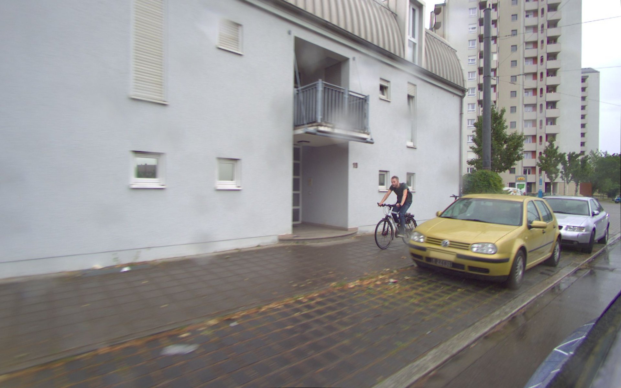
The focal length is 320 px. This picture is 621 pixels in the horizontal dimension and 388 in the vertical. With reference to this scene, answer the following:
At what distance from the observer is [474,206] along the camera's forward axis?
22.9 feet

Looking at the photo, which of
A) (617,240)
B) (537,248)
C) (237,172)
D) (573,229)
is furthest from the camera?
(617,240)

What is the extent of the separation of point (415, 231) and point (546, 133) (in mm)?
62440

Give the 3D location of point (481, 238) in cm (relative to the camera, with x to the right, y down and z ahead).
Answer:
(265, 70, 487)

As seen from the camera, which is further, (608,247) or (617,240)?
(617,240)

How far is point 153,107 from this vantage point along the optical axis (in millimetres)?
6045

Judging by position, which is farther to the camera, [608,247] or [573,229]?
[608,247]

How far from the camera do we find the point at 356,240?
850 cm

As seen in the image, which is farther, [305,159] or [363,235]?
[305,159]

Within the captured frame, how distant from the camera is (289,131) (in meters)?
8.13

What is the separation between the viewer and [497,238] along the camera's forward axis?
15.9ft

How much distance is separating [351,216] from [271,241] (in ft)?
9.54

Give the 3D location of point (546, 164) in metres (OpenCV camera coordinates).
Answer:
(21.14, -2.22, 28.25)

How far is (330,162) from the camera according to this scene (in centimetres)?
1020

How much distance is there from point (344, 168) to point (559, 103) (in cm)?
6223

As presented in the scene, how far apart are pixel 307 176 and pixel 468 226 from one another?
20.9ft

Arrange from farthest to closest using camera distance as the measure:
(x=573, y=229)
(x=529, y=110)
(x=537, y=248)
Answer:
1. (x=529, y=110)
2. (x=573, y=229)
3. (x=537, y=248)

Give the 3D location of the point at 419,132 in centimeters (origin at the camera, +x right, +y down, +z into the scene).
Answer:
(423, -209, 1201)

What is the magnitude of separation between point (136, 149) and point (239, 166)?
2.14 metres

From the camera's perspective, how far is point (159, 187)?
241 inches

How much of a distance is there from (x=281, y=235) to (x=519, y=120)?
6285 cm

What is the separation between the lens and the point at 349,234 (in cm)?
907

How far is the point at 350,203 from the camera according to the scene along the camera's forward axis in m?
9.59
